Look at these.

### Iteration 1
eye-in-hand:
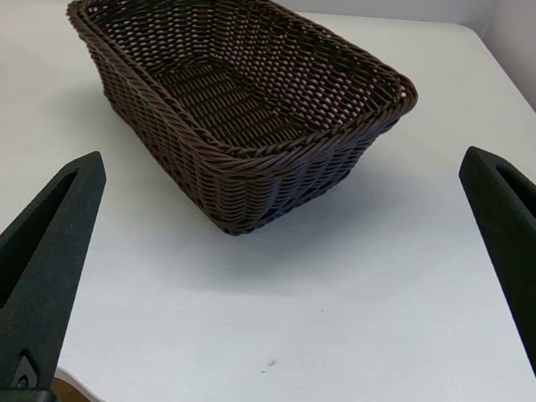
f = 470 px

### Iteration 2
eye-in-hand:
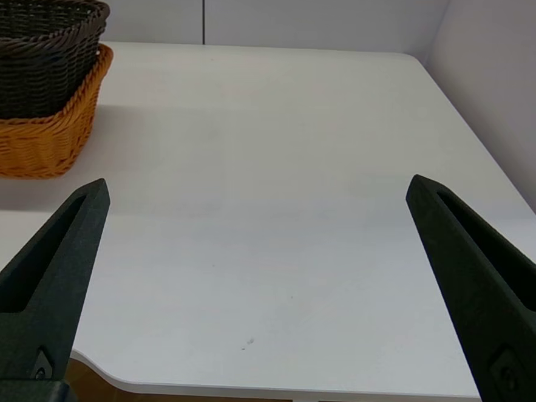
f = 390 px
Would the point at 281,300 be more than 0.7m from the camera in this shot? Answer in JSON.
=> {"answer": false}
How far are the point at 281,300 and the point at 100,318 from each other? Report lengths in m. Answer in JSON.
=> {"answer_m": 0.139}
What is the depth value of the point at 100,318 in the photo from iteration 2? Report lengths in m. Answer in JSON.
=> {"answer_m": 0.277}
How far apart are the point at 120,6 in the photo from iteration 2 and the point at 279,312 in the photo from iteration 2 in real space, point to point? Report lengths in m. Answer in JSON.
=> {"answer_m": 0.592}
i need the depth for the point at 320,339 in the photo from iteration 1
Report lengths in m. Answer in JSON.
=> {"answer_m": 0.293}
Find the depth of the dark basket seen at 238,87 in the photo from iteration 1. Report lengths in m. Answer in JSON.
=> {"answer_m": 0.494}
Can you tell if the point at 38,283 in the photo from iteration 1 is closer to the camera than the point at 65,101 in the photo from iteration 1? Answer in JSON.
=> {"answer": true}
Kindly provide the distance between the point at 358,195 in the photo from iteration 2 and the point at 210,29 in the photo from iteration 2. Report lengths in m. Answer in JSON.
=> {"answer_m": 0.436}
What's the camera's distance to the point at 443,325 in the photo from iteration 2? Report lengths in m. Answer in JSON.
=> {"answer_m": 0.308}
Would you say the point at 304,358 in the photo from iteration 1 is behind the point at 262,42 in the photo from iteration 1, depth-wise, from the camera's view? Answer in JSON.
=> {"answer": false}
